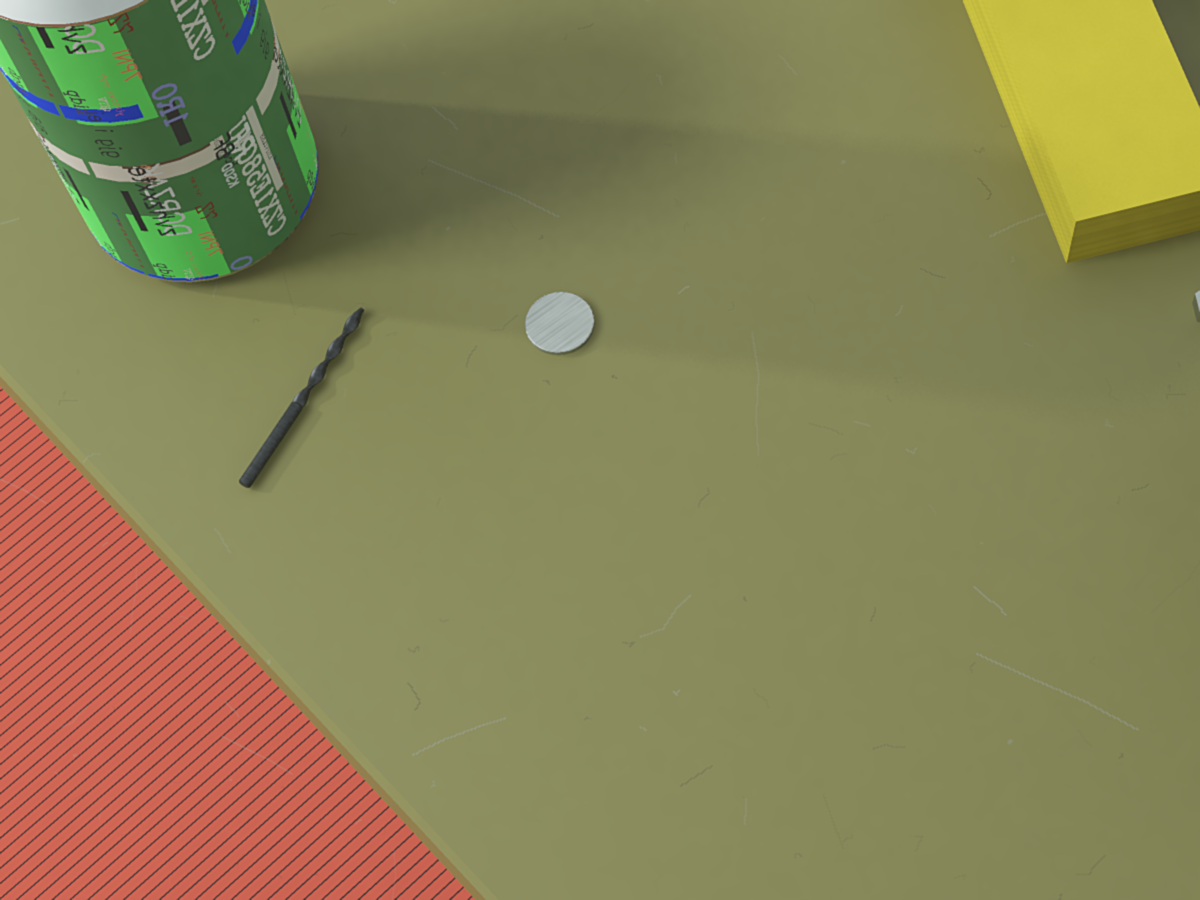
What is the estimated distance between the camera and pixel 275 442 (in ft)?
1.840

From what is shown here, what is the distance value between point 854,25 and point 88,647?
107.7cm

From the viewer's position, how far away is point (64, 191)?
0.604 meters

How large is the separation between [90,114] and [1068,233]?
0.247 meters

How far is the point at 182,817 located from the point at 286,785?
7.5 centimetres

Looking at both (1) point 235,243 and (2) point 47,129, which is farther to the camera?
(1) point 235,243

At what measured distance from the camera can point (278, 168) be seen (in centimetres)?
56.3

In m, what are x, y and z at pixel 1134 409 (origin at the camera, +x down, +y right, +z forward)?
(-0.010, 0.135, 0.548)

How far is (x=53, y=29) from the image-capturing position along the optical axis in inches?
19.00

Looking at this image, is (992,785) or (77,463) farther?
(77,463)

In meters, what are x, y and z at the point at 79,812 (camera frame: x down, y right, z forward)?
(0.252, -0.361, 1.502)

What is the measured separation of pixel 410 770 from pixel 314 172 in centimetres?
17.0

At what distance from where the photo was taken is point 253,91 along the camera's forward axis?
0.535 metres

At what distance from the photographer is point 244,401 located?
1.871ft

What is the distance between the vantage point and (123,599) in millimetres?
1569

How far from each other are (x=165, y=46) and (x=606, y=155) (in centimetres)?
14.1

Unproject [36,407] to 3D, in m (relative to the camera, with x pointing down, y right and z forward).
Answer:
(-0.011, -0.150, 0.575)

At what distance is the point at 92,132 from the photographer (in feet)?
1.705

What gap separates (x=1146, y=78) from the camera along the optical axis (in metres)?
0.566

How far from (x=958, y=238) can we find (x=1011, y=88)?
4.4 centimetres
